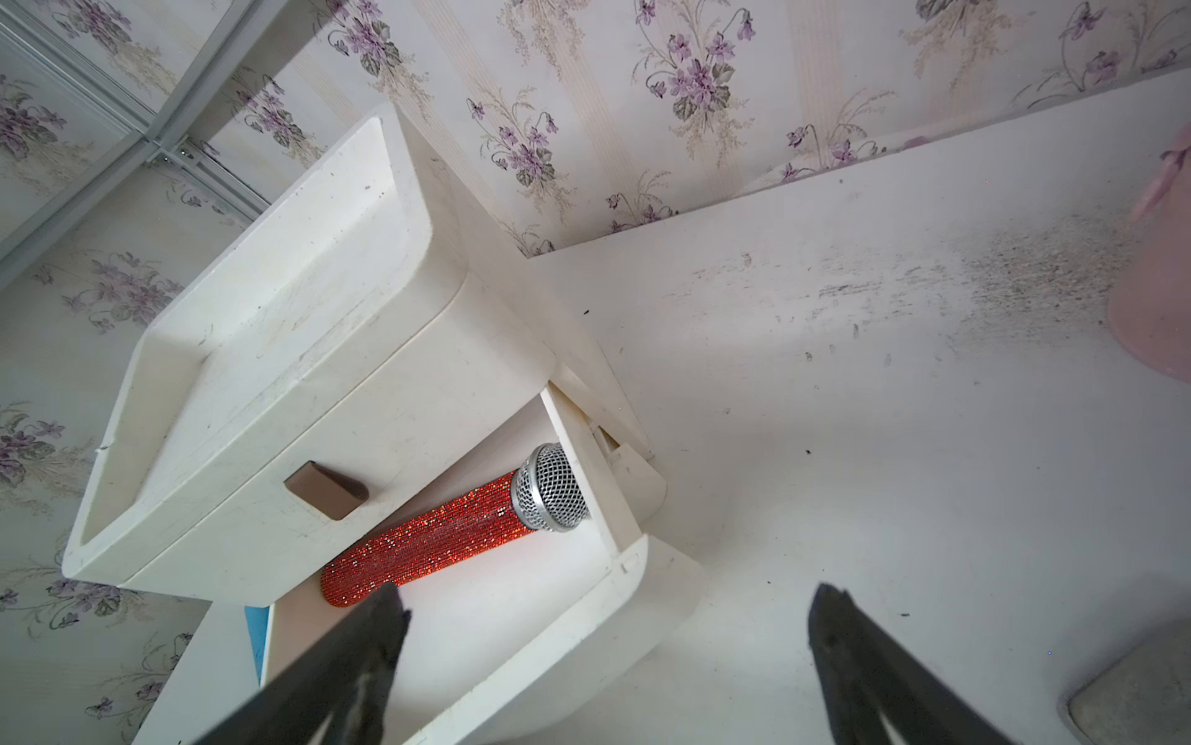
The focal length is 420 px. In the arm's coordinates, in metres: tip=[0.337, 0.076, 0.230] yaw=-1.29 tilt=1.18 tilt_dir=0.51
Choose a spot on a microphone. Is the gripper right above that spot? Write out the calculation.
Microphone: pixel (531, 500)
Spot straight below the gripper: (782, 677)
Error right in the picture ~ -0.100 m
Error up in the picture ~ 0.075 m
Picture right, in the arm's axes = (cos(yaw), sin(yaw)) = (cos(-1.29), sin(-1.29)) = (0.277, -0.961)
Picture up, in the arm's axes = (-sin(yaw), cos(yaw)) = (0.961, 0.277)
Move = error right * picture right + error up * picture up = -0.100 * (0.277, -0.961) + 0.075 * (0.961, 0.277) = (0.044, 0.117) m
New position = tip + move = (0.337, 0.076) + (0.044, 0.117) = (0.381, 0.193) m
Length of the move = sqrt(0.044**2 + 0.117**2) = 0.125 m
Lined up (within 0.02 m)? 0.125 >= 0.02, so no
